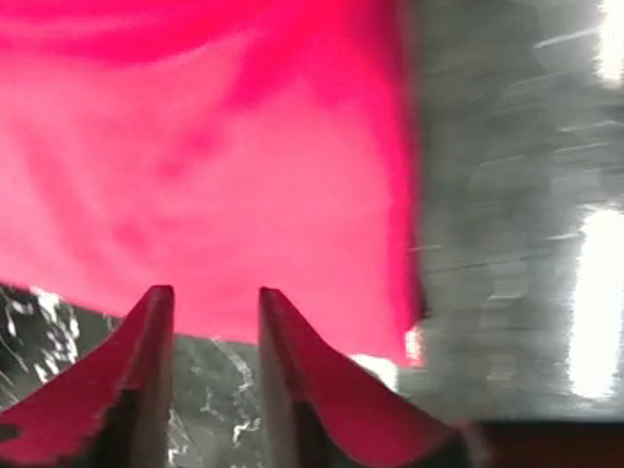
Q: distance between the point at column 197, row 374 and the point at column 561, row 64? Give it in inches.
As the crow flies, the point at column 197, row 374 to the point at column 561, row 64 is 9 inches.
depth of the point at column 561, row 64
Give it in inches.
Seen from the camera, the point at column 561, row 64 lies at a depth of 7 inches.
Which one is deeper in the image, the point at column 18, row 380 or the point at column 208, row 15?
Of the point at column 208, row 15 and the point at column 18, row 380, the one farther from the camera is the point at column 18, row 380.
What distance separates the point at column 149, row 452 from the point at column 18, row 380? Give it in inches.
The straight-line distance between the point at column 149, row 452 and the point at column 18, row 380 is 15 inches.
Estimate depth: the point at column 197, row 374. Give it in inches.
Measured from the camera, the point at column 197, row 374 is 14 inches away.
Range to the point at column 339, row 192? Give it in inches.
The camera sees the point at column 339, row 192 at a depth of 8 inches.
Please tell me the depth of the point at column 101, row 373 as seen from the camera. Give it in inches.
Relative to the camera, the point at column 101, row 373 sits at a depth of 4 inches.
